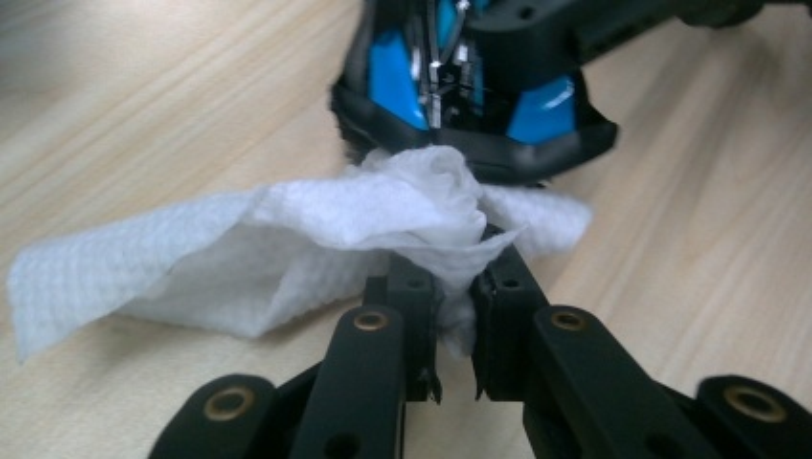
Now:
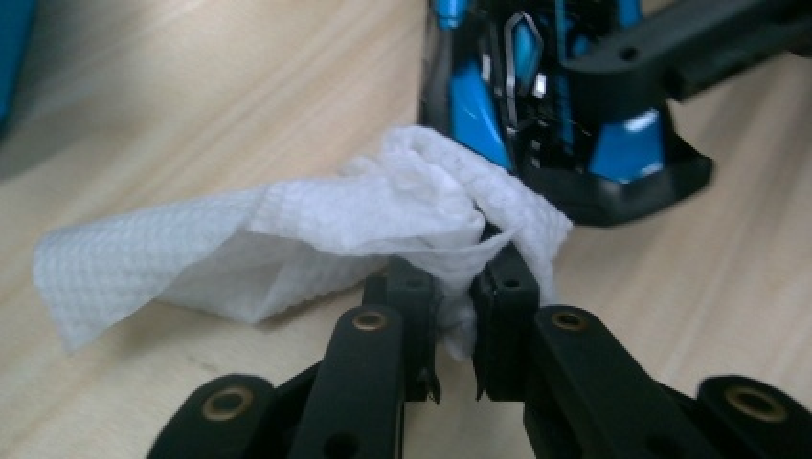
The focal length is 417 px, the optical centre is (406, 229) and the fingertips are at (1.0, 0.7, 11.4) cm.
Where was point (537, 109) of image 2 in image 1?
[456, 77]
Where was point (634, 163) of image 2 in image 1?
[548, 128]
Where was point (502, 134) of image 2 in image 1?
[421, 100]
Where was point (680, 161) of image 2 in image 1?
[589, 125]
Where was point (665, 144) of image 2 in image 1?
[577, 111]
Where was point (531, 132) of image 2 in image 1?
[450, 99]
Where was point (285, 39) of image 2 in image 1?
[220, 12]
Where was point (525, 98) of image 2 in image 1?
[445, 66]
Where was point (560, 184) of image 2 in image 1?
[473, 146]
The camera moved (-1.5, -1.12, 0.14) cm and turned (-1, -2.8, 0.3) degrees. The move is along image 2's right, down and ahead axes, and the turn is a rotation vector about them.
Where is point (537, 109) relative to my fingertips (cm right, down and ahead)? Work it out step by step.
In image 1: (456, 77)
Lens distortion: small
Corrected for the turn = (456, 77) rotated by (1, 2.8, -0.3) degrees = (476, 67)
Shift in x = 476 - 537 = -61 px
Pixels from centre = 476 - 406 = 70 px
Depth = (focal length · move right - pixels from centre · move ahead) / shift = (417 · (-1.5) - 70 · 0.14) / (-61) = (-625.5 - 9.8) / (-61) = -635.3 / (-61) = 10.4 cm
Right of the camera = (x - centre x) · depth / focal length = (537 - 406) · 10.4 / 417 = 3.3 cm
Down from the camera = (y - centre y) · depth / focal length = (109 - 229) · 10.4 / 417 = -3.0 cm
Offset = (right, down, depth) - fingertips = (3.3, -3.0, 10.4) - (1.0, 0.7, 11.4) = (2.3, -3.7, -1.0) cm
Is that point where the fingertips would close? no
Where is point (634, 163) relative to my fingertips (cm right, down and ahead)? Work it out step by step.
In image 1: (548, 128)
Lens distortion: small
Corrected for the turn = (548, 128) rotated by (1, 2.8, -0.3) degrees = (571, 118)
Shift in x = 571 - 634 = -63 px
Pixels from centre = 571 - 406 = 165 px
Depth = (focal length · move right - pixels from centre · move ahead) / shift = (417 · (-1.5) - 165 · 0.14) / (-63) = (-625.5 - 23.1) / (-63) = -648.6 / (-63) = 10.3 cm
Right of the camera = (x - centre x) · depth / focal length = (634 - 406) · 10.3 / 417 = 5.6 cm
Down from the camera = (y - centre y) · depth / focal length = (163 - 229) · 10.3 / 417 = -1.6 cm
Offset = (right, down, depth) - fingertips = (5.6, -1.6, 10.3) - (1.0, 0.7, 11.4) = (4.6, -2.3, -1.1) cm
Is that point where the fingertips would close? no
